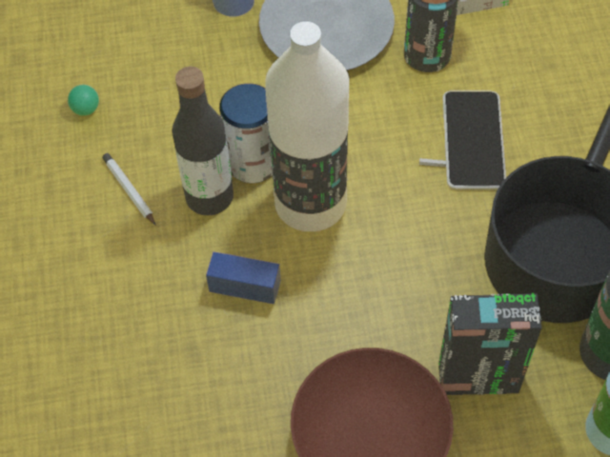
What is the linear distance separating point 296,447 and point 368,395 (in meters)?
0.111

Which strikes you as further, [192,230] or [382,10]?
[382,10]

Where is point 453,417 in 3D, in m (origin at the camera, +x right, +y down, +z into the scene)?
(0.162, 0.207, 1.272)

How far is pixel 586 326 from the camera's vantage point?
1.284 metres

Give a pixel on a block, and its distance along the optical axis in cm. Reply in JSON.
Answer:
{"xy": [243, 277], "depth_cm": 132.0}

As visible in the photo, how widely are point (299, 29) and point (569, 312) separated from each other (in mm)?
446

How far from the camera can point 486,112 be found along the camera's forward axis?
147.3cm

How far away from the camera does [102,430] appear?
1.273 meters

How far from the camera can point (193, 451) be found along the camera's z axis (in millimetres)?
1258

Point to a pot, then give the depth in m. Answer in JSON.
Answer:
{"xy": [554, 231], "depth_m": 1.386}

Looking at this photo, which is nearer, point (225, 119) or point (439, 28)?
point (225, 119)

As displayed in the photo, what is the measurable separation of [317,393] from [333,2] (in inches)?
22.78

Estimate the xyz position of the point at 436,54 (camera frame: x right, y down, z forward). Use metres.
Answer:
(0.167, -0.222, 1.482)

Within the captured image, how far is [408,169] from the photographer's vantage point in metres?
1.441

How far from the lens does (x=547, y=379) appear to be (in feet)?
4.242

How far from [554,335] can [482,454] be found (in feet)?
0.552

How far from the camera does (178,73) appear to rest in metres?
1.233

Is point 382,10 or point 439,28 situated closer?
point 439,28

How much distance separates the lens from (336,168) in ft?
4.282
